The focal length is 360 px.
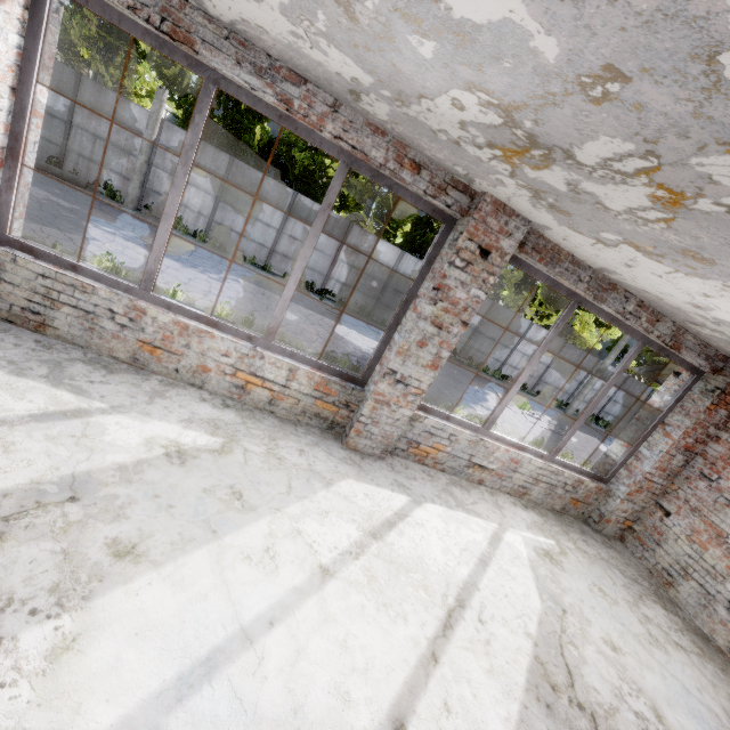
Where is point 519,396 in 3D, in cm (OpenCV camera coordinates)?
(820, 166, 1936)

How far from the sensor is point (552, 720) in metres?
2.62

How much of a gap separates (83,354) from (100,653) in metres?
2.89

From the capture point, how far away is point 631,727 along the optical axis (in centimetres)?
290

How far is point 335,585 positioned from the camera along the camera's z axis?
2.74m

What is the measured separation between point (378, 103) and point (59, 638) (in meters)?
3.83

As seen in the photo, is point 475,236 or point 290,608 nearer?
point 290,608

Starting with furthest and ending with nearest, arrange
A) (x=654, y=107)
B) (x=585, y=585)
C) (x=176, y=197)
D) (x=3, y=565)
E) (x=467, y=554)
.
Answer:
(x=585, y=585), (x=467, y=554), (x=176, y=197), (x=3, y=565), (x=654, y=107)

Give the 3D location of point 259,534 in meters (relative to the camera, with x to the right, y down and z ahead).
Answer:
(-0.81, 1.31, 2.82)

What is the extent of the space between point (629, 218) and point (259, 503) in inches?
137

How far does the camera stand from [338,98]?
3.20 m

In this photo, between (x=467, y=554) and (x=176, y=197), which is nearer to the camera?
(x=176, y=197)

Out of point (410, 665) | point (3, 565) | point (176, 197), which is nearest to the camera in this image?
point (3, 565)

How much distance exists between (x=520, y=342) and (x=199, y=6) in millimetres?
21454

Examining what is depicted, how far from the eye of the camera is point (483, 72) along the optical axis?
1722 mm

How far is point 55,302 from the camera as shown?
354 cm

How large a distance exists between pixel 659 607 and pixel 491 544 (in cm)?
270

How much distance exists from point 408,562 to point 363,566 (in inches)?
20.2

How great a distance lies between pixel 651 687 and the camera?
3398 mm

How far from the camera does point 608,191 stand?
2209mm

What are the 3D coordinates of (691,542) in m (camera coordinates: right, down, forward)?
(4.65, 2.52, 5.20)

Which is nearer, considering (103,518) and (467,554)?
(103,518)

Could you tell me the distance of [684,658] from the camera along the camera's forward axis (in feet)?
13.2
